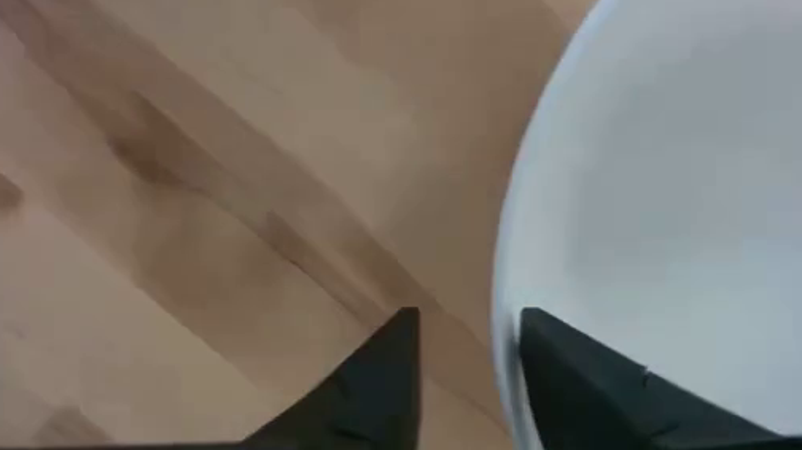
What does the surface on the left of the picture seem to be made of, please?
Wood, by the look of it
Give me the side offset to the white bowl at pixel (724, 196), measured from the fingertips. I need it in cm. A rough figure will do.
7 to the right
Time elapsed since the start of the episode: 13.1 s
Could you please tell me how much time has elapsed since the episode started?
13.1 seconds have elapsed since the episode started.
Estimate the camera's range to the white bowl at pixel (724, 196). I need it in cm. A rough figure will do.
14
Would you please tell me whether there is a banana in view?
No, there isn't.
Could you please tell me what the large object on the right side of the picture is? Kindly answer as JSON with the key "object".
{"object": "white plate or shallow bowl"}
